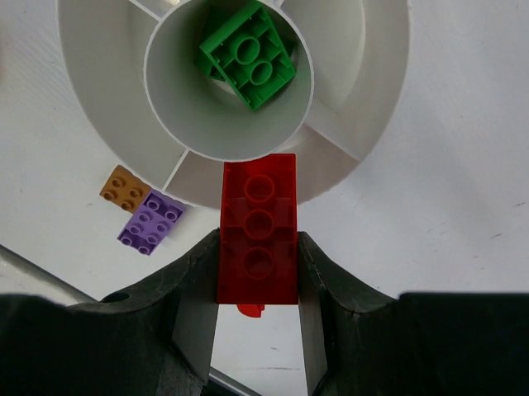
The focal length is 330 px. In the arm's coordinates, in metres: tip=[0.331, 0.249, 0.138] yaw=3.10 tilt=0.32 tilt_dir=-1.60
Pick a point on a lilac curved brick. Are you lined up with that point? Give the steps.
Lilac curved brick: pixel (159, 212)
Spot straight below the gripper: (259, 236)
Error right in the image ≈ -0.086 m
Error up in the image ≈ -0.054 m (measured parallel to the ground, though from here the point appears above the landing spot)
Image right, in the arm's axes = (cos(yaw), sin(yaw)) = (cos(3.10), sin(3.10)) = (-0.999, 0.042)
Image up, in the arm's axes = (-sin(yaw), cos(yaw)) = (-0.042, -0.999)
Move = error right × image right + error up × image up = -0.086 × (-0.999, 0.042) + (-0.054) × (-0.042, -0.999) = (0.088, 0.050) m
Goal = tip + move = (0.331, 0.249) + (0.088, 0.050) = (0.419, 0.299) m
Length of the move = √(0.088² + 0.050²) = 0.101 m
Lined up (within 0.02 m)? 0.101 ≥ 0.02, so no
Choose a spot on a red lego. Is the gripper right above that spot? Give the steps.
Red lego: pixel (258, 268)
Spot straight below the gripper: (259, 236)
Error right in the image ≈ 0.001 m
Error up in the image ≈ 0.002 m
Image right, in the arm's axes = (cos(yaw), sin(yaw)) = (cos(3.10), sin(3.10)) = (-0.999, 0.042)
Image up, in the arm's axes = (-sin(yaw), cos(yaw)) = (-0.042, -0.999)
Move = error right × image right + error up × image up = 0.001 × (-0.999, 0.042) + 0.002 × (-0.042, -0.999) = (-0.001, -0.002) m
Goal = tip + move = (0.331, 0.249) + (-0.001, -0.002) = (0.330, 0.247) m
Length of the move = √((-0.001)² + (-0.002)²) = 0.002 m
Lined up (within 0.02 m)? 0.002 < 0.02, so yes
